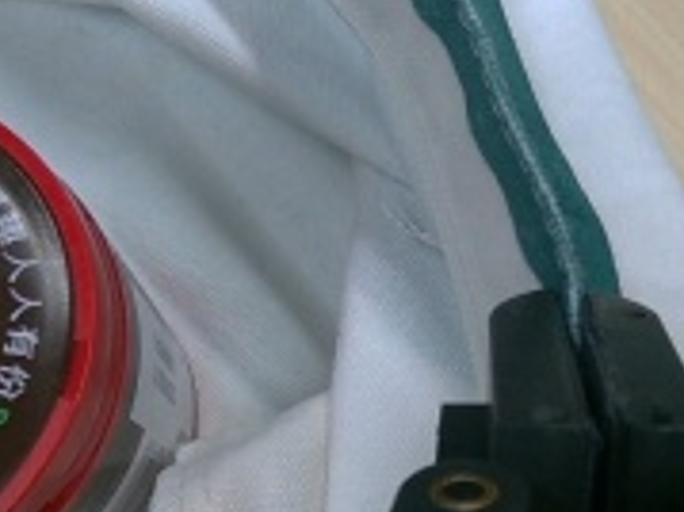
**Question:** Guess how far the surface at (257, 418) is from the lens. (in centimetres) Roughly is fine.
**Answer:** Maybe 17 centimetres.

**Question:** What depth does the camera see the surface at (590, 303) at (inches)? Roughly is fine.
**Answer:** 4 inches.

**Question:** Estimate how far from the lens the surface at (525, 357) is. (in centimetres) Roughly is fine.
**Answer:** 8 centimetres.

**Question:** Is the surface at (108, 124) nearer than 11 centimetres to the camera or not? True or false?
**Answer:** false

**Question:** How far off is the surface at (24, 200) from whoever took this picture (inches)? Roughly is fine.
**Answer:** About 4 inches.

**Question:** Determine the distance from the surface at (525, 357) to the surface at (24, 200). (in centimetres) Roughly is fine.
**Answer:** Straight line: 6 centimetres.

